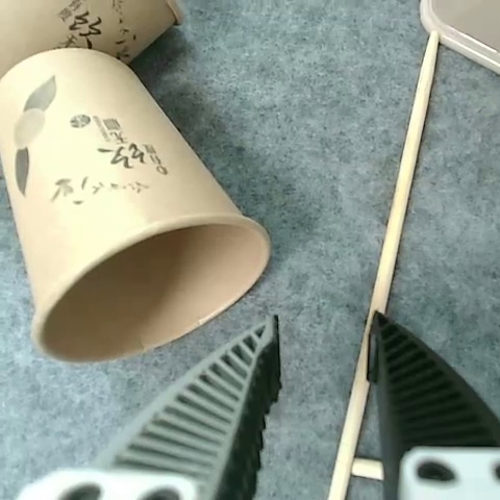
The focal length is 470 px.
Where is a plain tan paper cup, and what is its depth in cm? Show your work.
Pixel: (134, 294)
Edges: (109, 56), (160, 344)
Apparent size = sqrt((160 - 109)**2 + (344 - 56)**2) = 292 px
Actual size ~ 9.1 cm
Distance from the camera = focal length * actual size / apparent size = 470 * 9.1 / 292 = 14.6 cm
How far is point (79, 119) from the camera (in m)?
0.12
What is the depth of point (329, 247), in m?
0.16
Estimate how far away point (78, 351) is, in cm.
13.0
